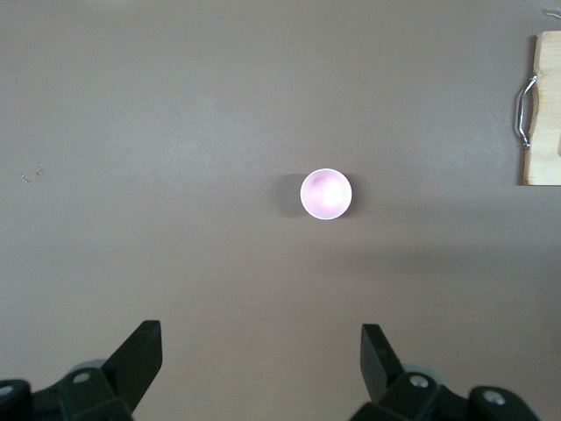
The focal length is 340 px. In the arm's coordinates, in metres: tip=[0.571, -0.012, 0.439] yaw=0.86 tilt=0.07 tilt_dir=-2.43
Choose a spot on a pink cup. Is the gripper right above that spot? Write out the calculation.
Pink cup: pixel (326, 192)
Going straight down, the gripper lands at: (295, 229)
Error right in the picture ≈ 0.054 m
Error up in the picture ≈ 0.065 m
Picture right, in the arm's axes = (cos(yaw), sin(yaw)) = (cos(0.86), sin(0.86)) = (0.652, 0.758)
Picture up, in the arm's axes = (-sin(yaw), cos(yaw)) = (-0.758, 0.652)
Move = error right × picture right + error up × picture up = 0.054 × (0.652, 0.758) + 0.065 × (-0.758, 0.652) = (-0.014, 0.083) m
Goal = tip + move = (0.571, -0.012) + (-0.014, 0.083) = (0.557, 0.071) m
Distance to move = √((-0.014)² + 0.083²) = 0.084 m
Lined up (within 0.02 m)? 0.084 ≥ 0.02, so no
